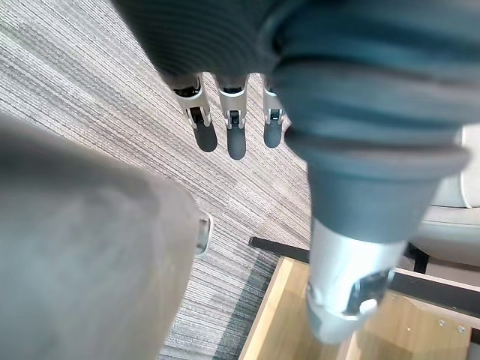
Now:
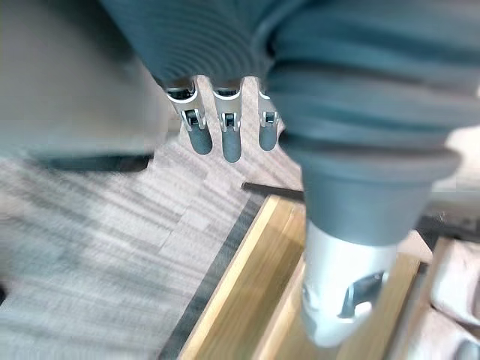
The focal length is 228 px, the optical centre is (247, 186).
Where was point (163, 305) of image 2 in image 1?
out of view
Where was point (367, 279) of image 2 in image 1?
on the gripper
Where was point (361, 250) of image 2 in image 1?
on the gripper
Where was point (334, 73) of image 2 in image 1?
on the gripper
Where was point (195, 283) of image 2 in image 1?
out of view
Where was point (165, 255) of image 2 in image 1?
[163, 342]
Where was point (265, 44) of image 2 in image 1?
on the gripper
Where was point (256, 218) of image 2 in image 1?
[271, 285]
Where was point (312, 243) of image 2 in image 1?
on the gripper
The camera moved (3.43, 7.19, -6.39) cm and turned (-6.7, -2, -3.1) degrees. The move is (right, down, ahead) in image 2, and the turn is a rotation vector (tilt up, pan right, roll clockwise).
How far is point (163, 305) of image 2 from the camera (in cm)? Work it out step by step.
Same point in image 1: out of view, so can't triangulate
Estimated depth ≈ 54.0 cm
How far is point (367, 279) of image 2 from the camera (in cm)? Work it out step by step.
Same point in image 1: it moves with the camera, so can't triangulate
Estimated depth ≈ 6.8 cm
